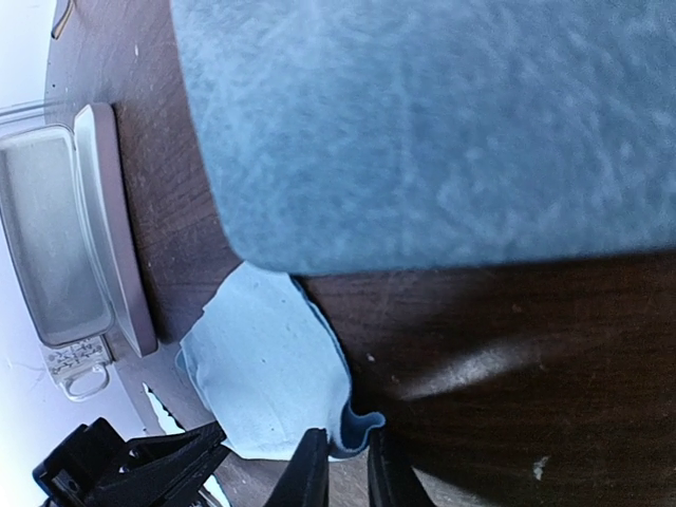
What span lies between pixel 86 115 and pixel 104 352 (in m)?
0.488

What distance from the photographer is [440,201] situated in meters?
0.024

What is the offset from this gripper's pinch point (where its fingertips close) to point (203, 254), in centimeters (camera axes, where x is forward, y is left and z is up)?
(3.6, 5.4, 5.3)

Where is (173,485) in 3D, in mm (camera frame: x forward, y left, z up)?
(141, 86, -119)

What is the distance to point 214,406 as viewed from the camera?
0.165 m

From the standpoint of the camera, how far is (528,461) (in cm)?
6.2

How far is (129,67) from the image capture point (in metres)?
0.137

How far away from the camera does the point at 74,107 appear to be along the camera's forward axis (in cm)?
25.1

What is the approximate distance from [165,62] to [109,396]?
0.738 m

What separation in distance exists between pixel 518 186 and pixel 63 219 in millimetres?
285

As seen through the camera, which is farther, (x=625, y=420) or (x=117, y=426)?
(x=117, y=426)

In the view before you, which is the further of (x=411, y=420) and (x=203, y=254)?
(x=203, y=254)

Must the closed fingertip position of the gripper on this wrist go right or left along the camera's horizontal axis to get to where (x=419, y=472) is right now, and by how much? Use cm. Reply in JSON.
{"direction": "right", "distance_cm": 2.0}

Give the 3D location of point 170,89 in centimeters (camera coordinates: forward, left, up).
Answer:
(11.3, 6.4, 6.0)

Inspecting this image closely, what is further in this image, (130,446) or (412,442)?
(130,446)

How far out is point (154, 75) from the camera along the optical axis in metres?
0.120

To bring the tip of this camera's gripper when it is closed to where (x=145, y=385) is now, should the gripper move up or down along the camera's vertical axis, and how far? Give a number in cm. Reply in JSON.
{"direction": "down", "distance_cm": 9.4}

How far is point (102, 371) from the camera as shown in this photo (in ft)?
1.599

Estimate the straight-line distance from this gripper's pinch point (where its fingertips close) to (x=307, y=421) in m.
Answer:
0.023

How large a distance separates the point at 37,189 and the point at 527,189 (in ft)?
0.944

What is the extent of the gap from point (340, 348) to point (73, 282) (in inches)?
9.44

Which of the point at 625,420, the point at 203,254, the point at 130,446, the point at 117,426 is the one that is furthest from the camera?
the point at 117,426

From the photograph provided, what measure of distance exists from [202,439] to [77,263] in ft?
0.540

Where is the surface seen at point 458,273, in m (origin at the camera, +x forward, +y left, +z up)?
(0.063, -0.021, -0.004)

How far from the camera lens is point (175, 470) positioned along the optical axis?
0.474ft

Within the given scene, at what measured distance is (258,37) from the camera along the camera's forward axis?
30 mm

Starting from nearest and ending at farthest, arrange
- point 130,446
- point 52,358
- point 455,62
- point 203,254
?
point 455,62
point 203,254
point 130,446
point 52,358
